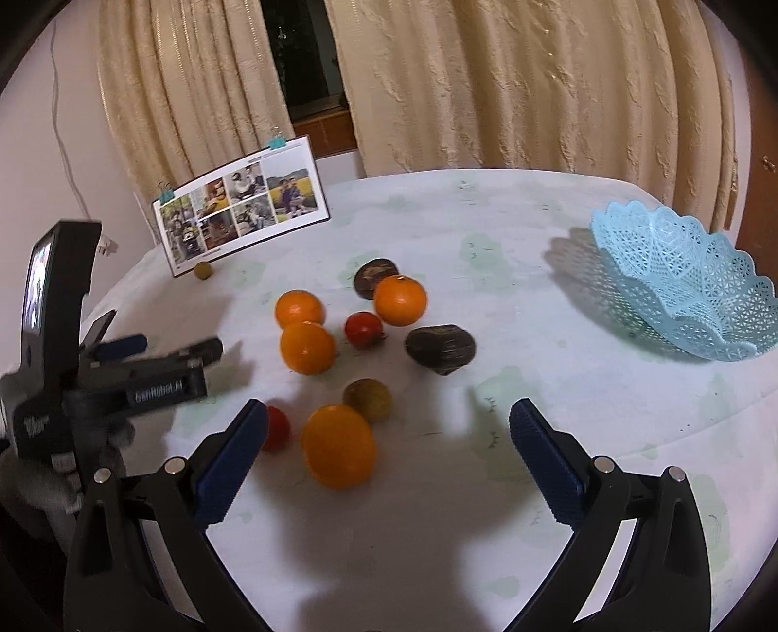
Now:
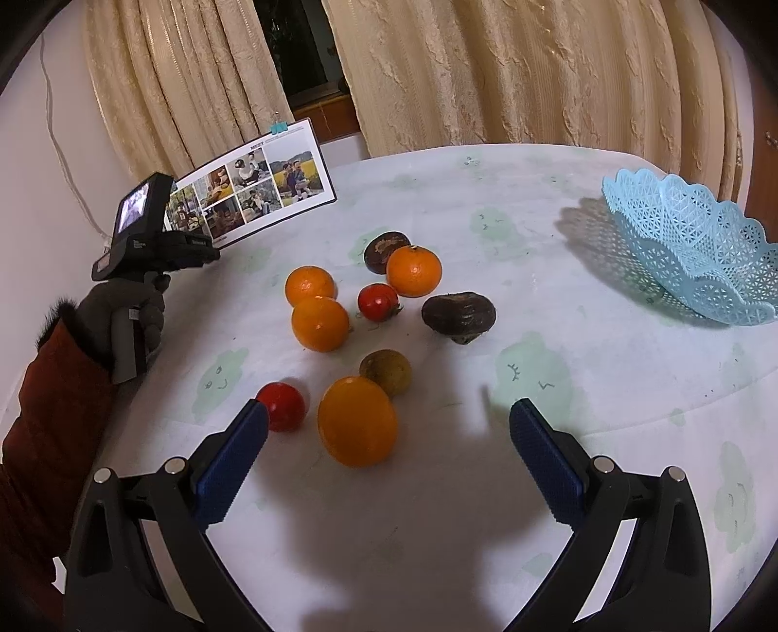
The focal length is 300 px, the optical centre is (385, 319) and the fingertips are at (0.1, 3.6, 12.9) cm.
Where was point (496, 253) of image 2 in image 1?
[482, 283]
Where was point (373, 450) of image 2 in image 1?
[352, 473]
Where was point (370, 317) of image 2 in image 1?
[355, 345]
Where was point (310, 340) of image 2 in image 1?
[297, 364]
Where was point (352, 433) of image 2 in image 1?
[334, 456]
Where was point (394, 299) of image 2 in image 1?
[379, 328]
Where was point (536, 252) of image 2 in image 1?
[522, 283]
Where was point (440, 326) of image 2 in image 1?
[422, 358]
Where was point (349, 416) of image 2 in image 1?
[331, 440]
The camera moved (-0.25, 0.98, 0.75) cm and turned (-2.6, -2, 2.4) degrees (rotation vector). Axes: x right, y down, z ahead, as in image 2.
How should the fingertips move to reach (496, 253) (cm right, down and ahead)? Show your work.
Match in image 1: (482, 283)
Lens distortion: too large to triangulate
Depth by eye ≈ 23.2 cm
Right of the camera ≈ 9.1 cm
Down from the camera ≈ -5.4 cm
Offset = (right, down, depth) − fingertips = (9.1, -5.4, 23.2) − (0.1, 3.6, 12.9) = (9.0, -9.0, 10.3) cm
Would closing now pinch that exact spot? no
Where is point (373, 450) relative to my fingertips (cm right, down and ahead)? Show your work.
Match in image 1: (352, 473)
Lens distortion: too large to triangulate
Depth by eye ≈ 12.0 cm
Right of the camera ≈ -0.5 cm
Down from the camera ≈ 5.7 cm
Offset = (right, down, depth) − fingertips = (-0.5, 5.7, 12.0) − (0.1, 3.6, 12.9) = (-0.6, 2.1, -0.9) cm
Would closing now pinch that exact spot? maybe
